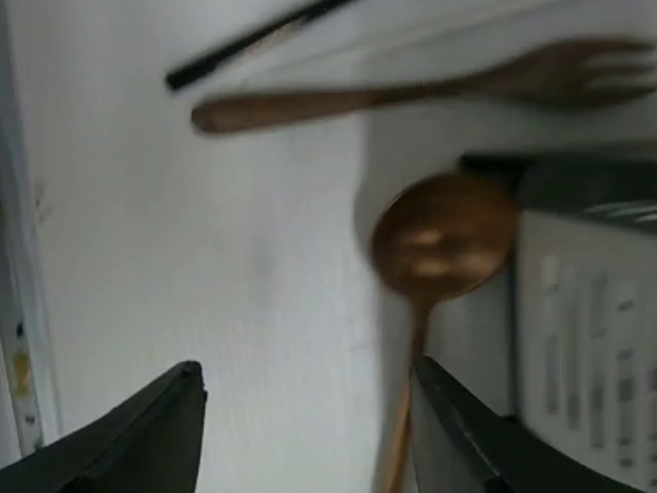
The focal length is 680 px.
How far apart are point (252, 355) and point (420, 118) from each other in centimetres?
10.0

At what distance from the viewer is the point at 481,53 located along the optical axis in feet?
0.771

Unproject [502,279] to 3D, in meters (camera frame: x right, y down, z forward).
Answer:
(0.064, 0.012, 0.249)

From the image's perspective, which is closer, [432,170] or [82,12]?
[82,12]

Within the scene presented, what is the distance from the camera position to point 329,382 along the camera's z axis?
0.796 ft

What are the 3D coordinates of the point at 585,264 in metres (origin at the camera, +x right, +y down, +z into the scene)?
(0.067, 0.005, 0.175)

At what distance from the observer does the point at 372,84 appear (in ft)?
0.755

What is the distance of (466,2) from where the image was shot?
0.232 meters

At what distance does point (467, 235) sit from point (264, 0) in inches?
3.90

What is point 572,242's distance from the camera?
0.604 ft

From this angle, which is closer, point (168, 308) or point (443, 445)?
point (443, 445)

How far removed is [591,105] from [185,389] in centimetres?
18.6

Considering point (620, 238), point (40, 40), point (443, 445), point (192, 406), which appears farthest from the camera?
point (40, 40)

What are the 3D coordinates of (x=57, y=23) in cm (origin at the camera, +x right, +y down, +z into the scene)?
(-8.3, -6.9, 21.2)

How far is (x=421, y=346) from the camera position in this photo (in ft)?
0.799

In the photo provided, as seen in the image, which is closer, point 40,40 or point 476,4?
point 40,40

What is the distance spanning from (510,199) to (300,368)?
93 mm

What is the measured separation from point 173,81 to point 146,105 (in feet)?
0.038

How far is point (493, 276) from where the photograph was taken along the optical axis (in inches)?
9.75

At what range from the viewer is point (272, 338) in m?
0.237

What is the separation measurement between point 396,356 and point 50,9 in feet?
0.530

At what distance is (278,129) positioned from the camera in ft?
0.745

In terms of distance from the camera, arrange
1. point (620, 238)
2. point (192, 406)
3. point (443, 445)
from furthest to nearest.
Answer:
point (620, 238) → point (192, 406) → point (443, 445)
